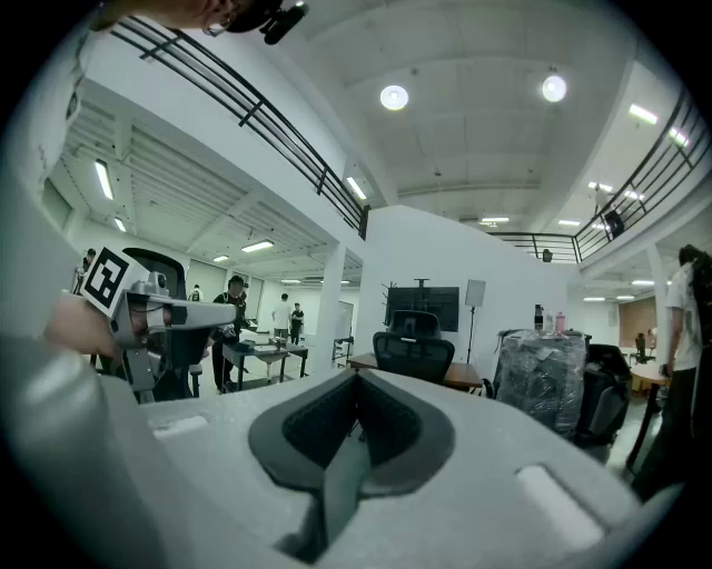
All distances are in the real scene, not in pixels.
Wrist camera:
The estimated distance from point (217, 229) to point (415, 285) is 3.80 meters.
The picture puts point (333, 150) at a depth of 2.96 meters.
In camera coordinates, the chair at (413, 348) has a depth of 0.93 meters.
